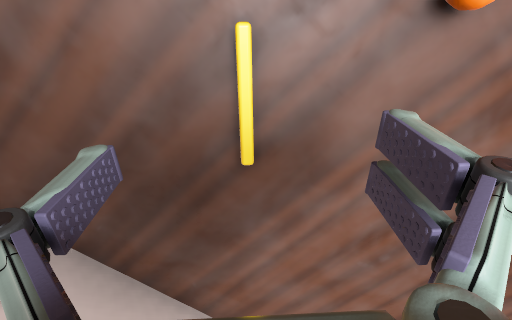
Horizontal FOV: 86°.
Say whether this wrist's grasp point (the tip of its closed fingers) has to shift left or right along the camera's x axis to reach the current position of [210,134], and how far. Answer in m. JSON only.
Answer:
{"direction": "left", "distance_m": 0.031}

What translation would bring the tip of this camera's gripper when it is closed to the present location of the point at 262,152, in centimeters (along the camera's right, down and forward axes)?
(0.9, -0.5, 8.7)

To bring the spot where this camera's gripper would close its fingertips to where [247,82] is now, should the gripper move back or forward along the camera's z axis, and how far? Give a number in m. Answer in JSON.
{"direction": "forward", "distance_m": 0.050}

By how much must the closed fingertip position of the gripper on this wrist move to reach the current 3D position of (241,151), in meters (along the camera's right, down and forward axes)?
(-0.007, -0.005, 0.076)

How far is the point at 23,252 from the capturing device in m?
0.070

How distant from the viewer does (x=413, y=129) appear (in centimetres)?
10.2

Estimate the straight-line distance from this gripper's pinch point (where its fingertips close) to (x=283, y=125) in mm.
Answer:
84

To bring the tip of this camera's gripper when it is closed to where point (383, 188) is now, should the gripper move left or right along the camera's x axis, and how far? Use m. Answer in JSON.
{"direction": "right", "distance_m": 0.061}

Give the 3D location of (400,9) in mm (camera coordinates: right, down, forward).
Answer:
(91, -95, 172)

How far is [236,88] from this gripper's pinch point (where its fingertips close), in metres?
0.079

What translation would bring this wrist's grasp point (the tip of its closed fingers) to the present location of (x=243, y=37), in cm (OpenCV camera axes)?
(-0.4, -7.3, 3.6)

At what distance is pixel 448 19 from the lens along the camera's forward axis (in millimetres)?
176

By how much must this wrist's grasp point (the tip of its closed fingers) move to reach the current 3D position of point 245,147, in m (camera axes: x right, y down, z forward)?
(-0.004, -0.008, 0.073)

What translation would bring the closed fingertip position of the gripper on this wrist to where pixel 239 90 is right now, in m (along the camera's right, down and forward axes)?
(-0.007, -0.045, 0.053)

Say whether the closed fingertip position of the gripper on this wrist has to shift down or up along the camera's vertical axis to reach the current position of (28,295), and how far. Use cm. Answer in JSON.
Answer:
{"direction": "down", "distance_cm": 3.0}

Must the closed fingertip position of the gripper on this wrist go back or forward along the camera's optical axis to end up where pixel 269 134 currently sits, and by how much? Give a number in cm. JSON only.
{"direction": "forward", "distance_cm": 8.0}

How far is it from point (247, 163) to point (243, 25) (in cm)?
9.5

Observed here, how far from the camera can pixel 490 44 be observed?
185 millimetres
